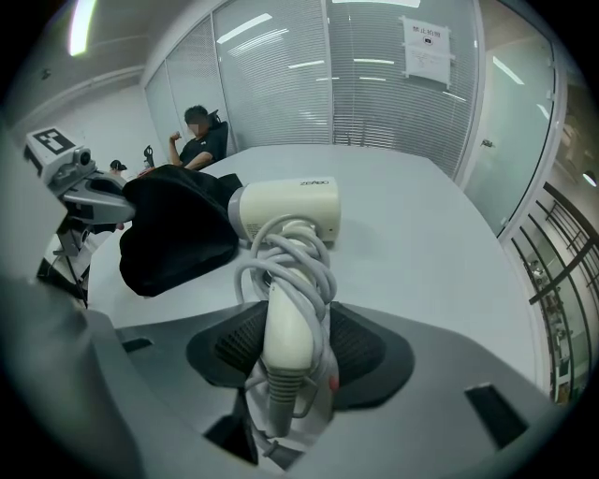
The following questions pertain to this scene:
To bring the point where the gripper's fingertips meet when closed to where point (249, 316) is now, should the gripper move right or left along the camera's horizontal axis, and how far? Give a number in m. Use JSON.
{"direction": "left", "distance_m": 0.022}

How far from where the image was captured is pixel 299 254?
0.320ft

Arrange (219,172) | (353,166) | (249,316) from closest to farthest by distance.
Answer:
(249,316) < (353,166) < (219,172)

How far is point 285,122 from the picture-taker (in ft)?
3.176

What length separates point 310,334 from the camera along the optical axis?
7.9 cm

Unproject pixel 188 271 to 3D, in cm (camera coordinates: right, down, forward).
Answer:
(-14.4, 4.4, 14.9)

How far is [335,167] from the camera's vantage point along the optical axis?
34.2 cm

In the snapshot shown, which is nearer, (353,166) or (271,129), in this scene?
(353,166)

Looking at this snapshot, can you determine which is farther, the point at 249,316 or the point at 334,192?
the point at 334,192

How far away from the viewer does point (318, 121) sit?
2.897 feet

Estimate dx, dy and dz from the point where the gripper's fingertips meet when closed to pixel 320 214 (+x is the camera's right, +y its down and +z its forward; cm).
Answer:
(2.5, -7.5, 2.9)

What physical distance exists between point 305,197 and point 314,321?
101 millimetres

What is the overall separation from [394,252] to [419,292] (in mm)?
51

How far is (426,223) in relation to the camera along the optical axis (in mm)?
165

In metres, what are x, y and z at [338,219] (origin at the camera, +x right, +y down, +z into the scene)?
(0.035, -0.017, 0.136)

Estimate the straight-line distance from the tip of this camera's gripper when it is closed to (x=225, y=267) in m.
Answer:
0.101

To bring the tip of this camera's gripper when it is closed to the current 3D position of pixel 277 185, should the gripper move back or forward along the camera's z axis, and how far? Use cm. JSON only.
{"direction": "forward", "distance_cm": 2.9}

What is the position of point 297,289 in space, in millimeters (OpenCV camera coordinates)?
(-3, 35, 91)

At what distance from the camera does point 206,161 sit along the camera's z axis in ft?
2.868

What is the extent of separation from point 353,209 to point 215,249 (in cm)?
19.7

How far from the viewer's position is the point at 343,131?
87.5cm

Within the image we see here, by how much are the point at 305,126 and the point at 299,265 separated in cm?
122.4

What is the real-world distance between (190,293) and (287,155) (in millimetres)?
515

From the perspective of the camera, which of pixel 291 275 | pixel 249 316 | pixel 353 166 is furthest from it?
pixel 353 166

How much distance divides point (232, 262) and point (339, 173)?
0.290 meters

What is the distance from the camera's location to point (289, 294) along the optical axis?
89 mm

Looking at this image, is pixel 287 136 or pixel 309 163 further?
pixel 287 136
